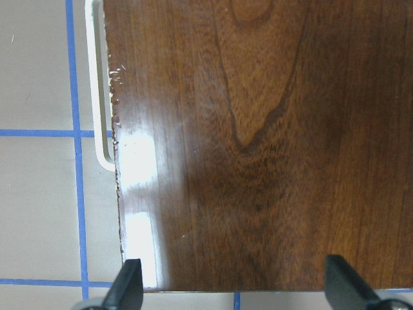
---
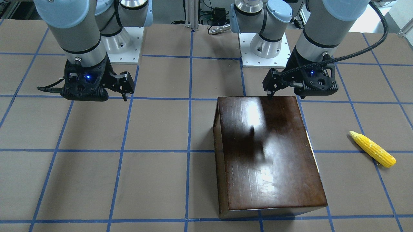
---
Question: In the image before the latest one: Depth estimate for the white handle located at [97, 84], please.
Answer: 28.0 cm.

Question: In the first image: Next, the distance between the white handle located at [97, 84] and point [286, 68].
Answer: 17.2 cm.

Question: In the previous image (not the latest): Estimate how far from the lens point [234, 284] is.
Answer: 24.4 cm.

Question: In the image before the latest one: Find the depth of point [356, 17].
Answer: 21.2 cm.

